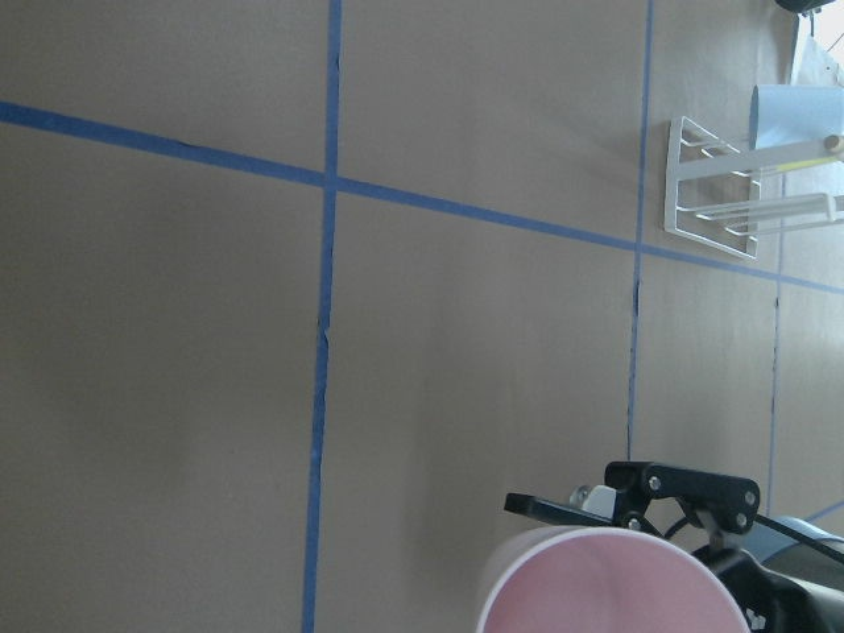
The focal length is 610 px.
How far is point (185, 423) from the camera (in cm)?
35.6
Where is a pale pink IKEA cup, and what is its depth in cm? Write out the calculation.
Location: (567, 590)
Edges: (483, 580), (718, 580)
Size in the image = 718 - 483 = 235 px
Real size ≈ 9.0 cm
Distance from the camera = focal length × real size / size in the image = 610 × 9.0 / 235 = 23.4 cm
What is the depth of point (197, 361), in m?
0.360
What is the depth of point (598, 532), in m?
0.232
